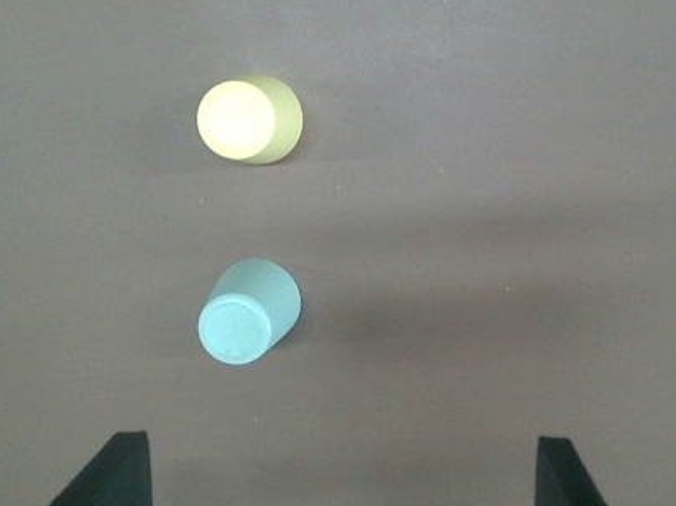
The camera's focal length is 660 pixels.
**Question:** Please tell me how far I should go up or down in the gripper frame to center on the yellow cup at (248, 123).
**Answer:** Up 8.8cm.

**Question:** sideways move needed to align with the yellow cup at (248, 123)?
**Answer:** Left 9.0cm.

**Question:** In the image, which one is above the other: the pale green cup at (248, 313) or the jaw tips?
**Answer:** The pale green cup at (248, 313).

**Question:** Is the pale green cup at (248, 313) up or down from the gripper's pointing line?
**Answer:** Down.

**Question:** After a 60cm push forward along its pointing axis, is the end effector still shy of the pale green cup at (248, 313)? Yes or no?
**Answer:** No.

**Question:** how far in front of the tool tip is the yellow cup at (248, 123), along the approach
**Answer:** 32.3cm.

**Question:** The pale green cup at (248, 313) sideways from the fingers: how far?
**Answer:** Left 9.4cm.

